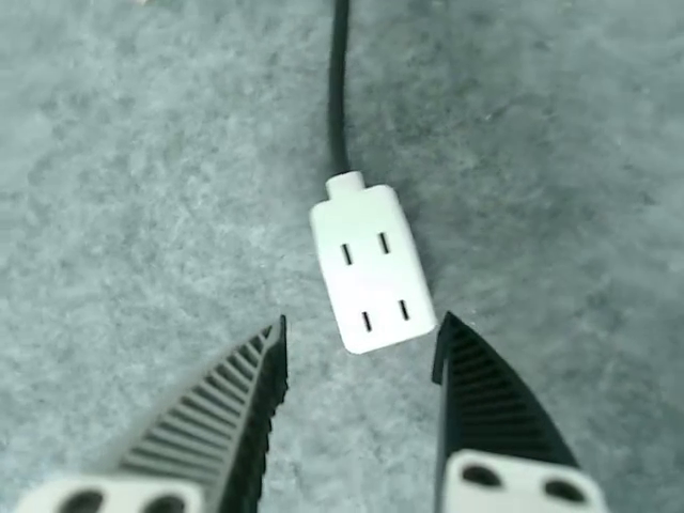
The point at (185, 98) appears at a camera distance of 7 inches.
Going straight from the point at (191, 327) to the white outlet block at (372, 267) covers 3 inches.
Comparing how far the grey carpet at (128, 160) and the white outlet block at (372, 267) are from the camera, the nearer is the white outlet block.
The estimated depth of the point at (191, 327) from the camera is 7 inches.
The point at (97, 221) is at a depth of 7 inches.
